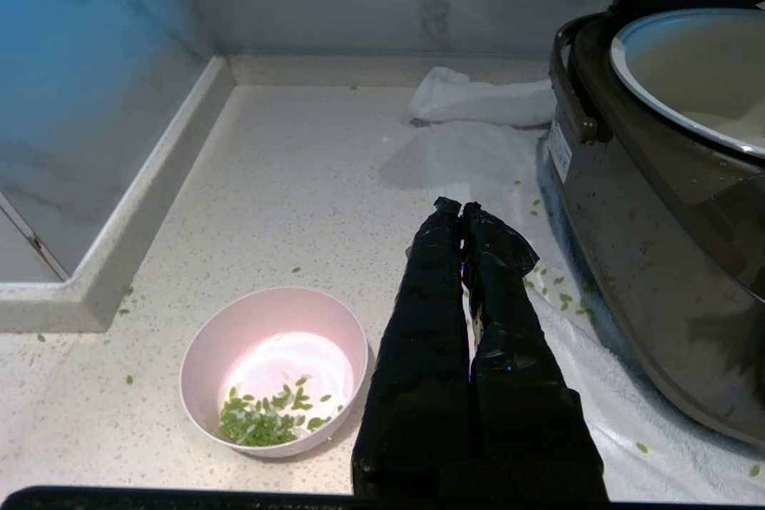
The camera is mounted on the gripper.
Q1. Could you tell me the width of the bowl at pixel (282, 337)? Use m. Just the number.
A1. 0.12

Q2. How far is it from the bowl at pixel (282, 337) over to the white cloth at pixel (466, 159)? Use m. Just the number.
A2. 0.28

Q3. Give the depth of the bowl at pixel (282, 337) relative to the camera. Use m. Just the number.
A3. 0.35

